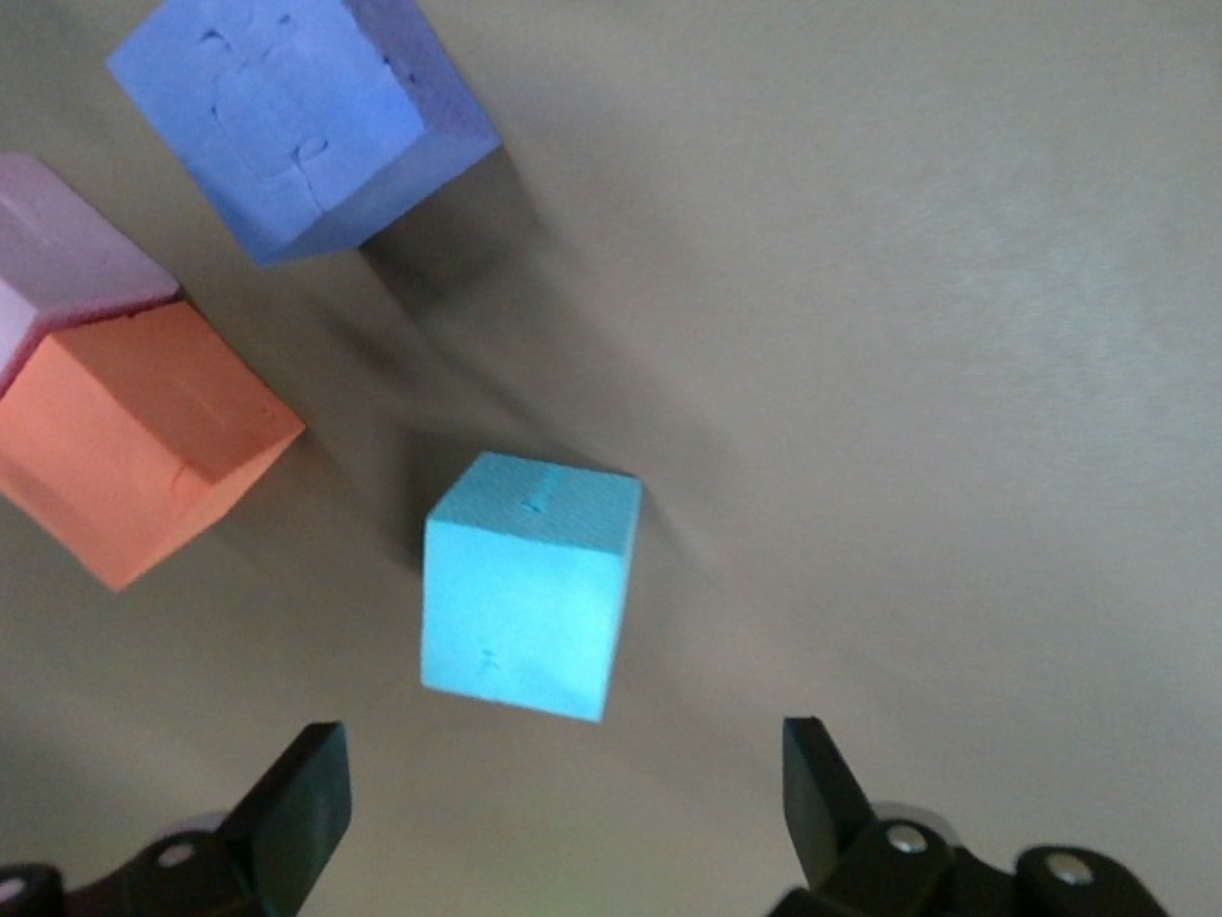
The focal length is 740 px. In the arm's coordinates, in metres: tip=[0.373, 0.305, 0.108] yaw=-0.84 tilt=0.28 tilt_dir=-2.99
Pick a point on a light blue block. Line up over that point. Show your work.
Light blue block: at (527, 539)
Where the gripper would land: (603, 607)
Error right in the picture: about -0.021 m
Error up in the picture: about 0.020 m
Picture right, in the arm's axes = (cos(yaw), sin(yaw)) = (cos(-0.84), sin(-0.84)) = (0.667, -0.745)
Picture up, in the arm's axes = (-sin(yaw), cos(yaw)) = (0.745, 0.667)
Move = error right * picture right + error up * picture up = -0.021 * (0.667, -0.745) + 0.020 * (0.745, 0.667) = (0.001, 0.029) m
Goal = tip + move = (0.373, 0.305) + (0.001, 0.029) = (0.374, 0.334) m
Distance to move = sqrt(0.001^2 + 0.029^2) = 0.029 m
Lined up to begin with (within 0.02 m)? 0.029 >= 0.02, so no
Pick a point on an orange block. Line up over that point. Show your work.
Orange block: at (138, 428)
Where the gripper would land: (603, 607)
Error right in the picture: about -0.139 m
Error up in the picture: about 0.048 m
Picture right, in the arm's axes = (cos(yaw), sin(yaw)) = (cos(-0.84), sin(-0.84)) = (0.667, -0.745)
Picture up, in the arm's axes = (-sin(yaw), cos(yaw)) = (0.745, 0.667)
Move = error right * picture right + error up * picture up = -0.139 * (0.667, -0.745) + 0.048 * (0.745, 0.667) = (-0.057, 0.136) m
Goal = tip + move = (0.373, 0.305) + (-0.057, 0.136) = (0.316, 0.441) m
Distance to move = sqrt((-0.057)^2 + 0.136^2) = 0.147 m
Lined up to begin with (within 0.02 m)? 0.147 >= 0.02, so no
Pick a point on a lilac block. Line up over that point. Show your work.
Lilac block: at (69, 268)
Where the gripper would land: (603, 607)
Error right in the picture: about -0.173 m
Error up in the picture: about 0.092 m
Picture right, in the arm's axes = (cos(yaw), sin(yaw)) = (cos(-0.84), sin(-0.84)) = (0.667, -0.745)
Picture up, in the arm's axes = (-sin(yaw), cos(yaw)) = (0.745, 0.667)
Move = error right * picture right + error up * picture up = -0.173 * (0.667, -0.745) + 0.092 * (0.745, 0.667) = (-0.047, 0.190) m
Goal = tip + move = (0.373, 0.305) + (-0.047, 0.190) = (0.326, 0.495) m
Distance to move = sqrt((-0.047)^2 + 0.190^2) = 0.196 m
Lined up to begin with (within 0.02 m)? 0.196 >= 0.02, so no
